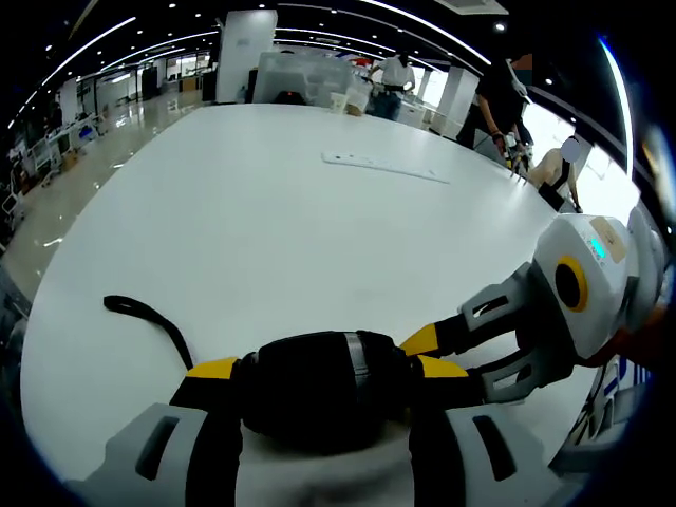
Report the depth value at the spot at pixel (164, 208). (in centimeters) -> 23.3 centimeters
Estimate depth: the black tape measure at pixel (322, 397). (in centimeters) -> 7.1 centimeters
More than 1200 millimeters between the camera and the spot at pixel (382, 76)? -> Yes
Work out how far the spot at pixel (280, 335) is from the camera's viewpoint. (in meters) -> 0.165 meters
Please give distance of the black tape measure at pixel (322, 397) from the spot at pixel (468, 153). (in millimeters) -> 1227 millimeters
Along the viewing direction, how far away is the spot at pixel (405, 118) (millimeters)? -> 2951 millimeters
